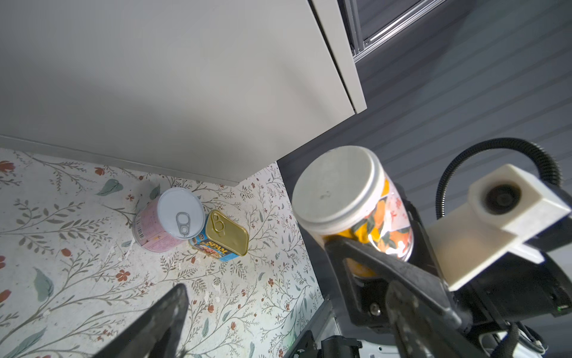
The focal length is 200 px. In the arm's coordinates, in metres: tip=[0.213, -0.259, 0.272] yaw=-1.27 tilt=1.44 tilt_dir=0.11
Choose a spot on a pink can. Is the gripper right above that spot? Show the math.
Pink can: at (168, 220)
Going straight down, the gripper lands: below the picture
Error right in the picture ≈ 0.005 m
Error up in the picture ≈ 0.137 m
Picture right, in the arm's axes = (cos(yaw), sin(yaw)) = (cos(-1.27), sin(-1.27)) = (0.296, -0.955)
Picture up, in the arm's axes = (-sin(yaw), cos(yaw)) = (0.955, 0.296)
Move = error right × picture right + error up × picture up = 0.005 × (0.296, -0.955) + 0.137 × (0.955, 0.296) = (0.132, 0.036) m
Goal = tip + move = (0.213, -0.259) + (0.132, 0.036) = (0.345, -0.223) m
Distance to move = √(0.132² + 0.036²) = 0.137 m
Lined up (within 0.02 m)? 0.137 ≥ 0.02, so no
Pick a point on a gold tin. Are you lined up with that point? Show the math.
Gold tin: at (225, 236)
Going straight down, the gripper lands: below the picture
Error right in the picture ≈ 0.109 m
Error up in the picture ≈ 0.179 m
Picture right, in the arm's axes = (cos(yaw), sin(yaw)) = (cos(-1.27), sin(-1.27)) = (0.296, -0.955)
Picture up, in the arm's axes = (-sin(yaw), cos(yaw)) = (0.955, 0.296)
Move = error right × picture right + error up × picture up = 0.109 × (0.296, -0.955) + 0.179 × (0.955, 0.296) = (0.203, -0.051) m
Goal = tip + move = (0.213, -0.259) + (0.203, -0.051) = (0.416, -0.310) m
Distance to move = √(0.203² + (-0.051)²) = 0.209 m
Lined up (within 0.02 m)? 0.209 ≥ 0.02, so no
